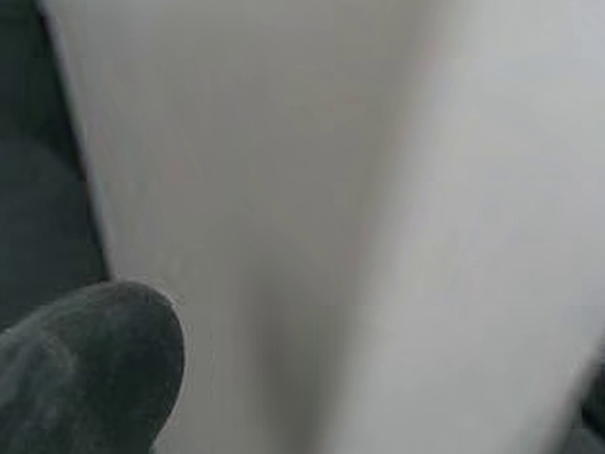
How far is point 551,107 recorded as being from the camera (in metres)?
0.080

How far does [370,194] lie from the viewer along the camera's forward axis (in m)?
0.090

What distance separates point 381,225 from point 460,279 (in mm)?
12

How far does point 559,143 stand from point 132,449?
58 mm

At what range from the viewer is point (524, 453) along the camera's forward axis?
0.112 meters

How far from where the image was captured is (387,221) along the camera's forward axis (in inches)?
3.46

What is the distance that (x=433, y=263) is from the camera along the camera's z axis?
89 mm

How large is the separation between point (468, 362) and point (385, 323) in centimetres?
1.3

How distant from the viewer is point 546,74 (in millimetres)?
77

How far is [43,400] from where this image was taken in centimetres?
6.8

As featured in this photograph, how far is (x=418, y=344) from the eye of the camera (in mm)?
95

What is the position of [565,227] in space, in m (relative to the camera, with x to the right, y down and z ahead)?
(0.030, 0.000, 0.089)

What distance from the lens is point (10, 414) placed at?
0.216 feet

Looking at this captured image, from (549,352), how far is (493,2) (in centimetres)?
4.9

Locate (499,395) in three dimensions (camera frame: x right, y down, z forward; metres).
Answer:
(0.026, 0.022, 0.102)

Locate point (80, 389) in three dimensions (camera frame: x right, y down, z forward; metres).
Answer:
(-0.021, 0.015, 0.073)

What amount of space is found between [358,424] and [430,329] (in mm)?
16
